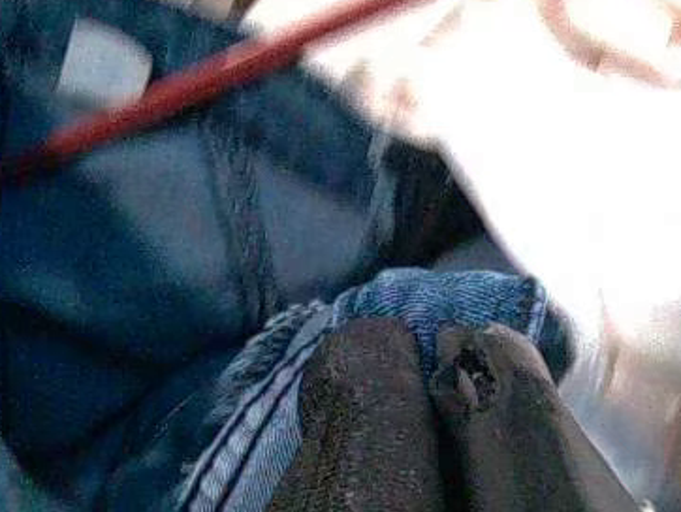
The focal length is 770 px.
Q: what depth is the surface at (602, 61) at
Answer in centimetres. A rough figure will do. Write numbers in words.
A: twenty-seven centimetres
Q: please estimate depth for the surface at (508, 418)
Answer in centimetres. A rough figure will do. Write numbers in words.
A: seven centimetres
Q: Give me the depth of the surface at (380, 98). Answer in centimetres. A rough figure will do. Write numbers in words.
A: thirty-five centimetres
